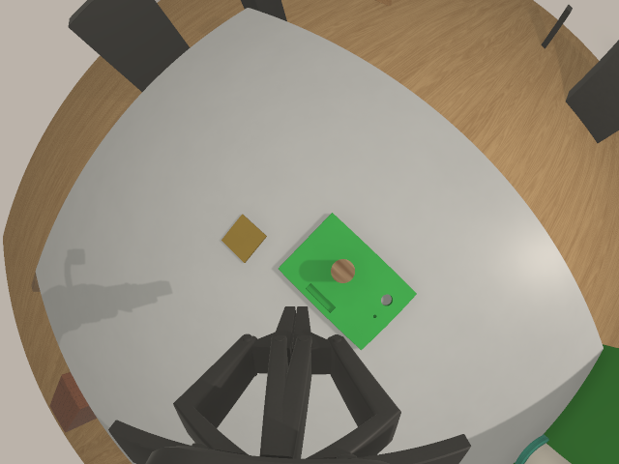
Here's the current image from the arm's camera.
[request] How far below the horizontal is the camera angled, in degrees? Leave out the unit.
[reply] 78
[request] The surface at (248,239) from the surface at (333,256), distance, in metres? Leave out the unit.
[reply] 0.11
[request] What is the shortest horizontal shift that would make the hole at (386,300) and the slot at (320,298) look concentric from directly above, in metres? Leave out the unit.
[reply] 0.08
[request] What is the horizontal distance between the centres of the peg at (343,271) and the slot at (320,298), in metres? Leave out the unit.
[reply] 0.04
